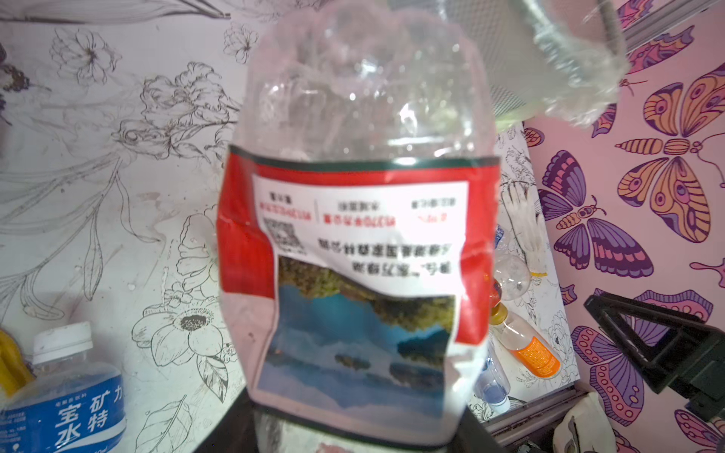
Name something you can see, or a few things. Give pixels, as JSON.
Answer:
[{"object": "red-labelled bottle", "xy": [361, 255]}]

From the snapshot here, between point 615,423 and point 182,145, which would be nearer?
point 182,145

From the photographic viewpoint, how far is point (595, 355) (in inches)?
23.54

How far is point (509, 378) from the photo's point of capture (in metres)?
0.47

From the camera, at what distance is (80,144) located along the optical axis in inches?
10.10

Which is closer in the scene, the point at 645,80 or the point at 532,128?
the point at 645,80

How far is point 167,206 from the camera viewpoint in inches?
11.01

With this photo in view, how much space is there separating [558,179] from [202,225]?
85.5cm

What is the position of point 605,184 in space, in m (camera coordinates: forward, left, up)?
(0.610, -0.614, 0.084)

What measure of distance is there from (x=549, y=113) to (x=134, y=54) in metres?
0.42

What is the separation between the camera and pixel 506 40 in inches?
5.92

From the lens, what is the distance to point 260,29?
1.273 feet

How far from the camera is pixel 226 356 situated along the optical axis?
275 mm

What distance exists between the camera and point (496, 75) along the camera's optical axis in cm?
16.7

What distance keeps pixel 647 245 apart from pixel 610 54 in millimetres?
632

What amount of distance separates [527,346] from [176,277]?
53.9 centimetres

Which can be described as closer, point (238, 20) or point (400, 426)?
point (400, 426)

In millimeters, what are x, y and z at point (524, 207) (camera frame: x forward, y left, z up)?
(638, -438, 35)
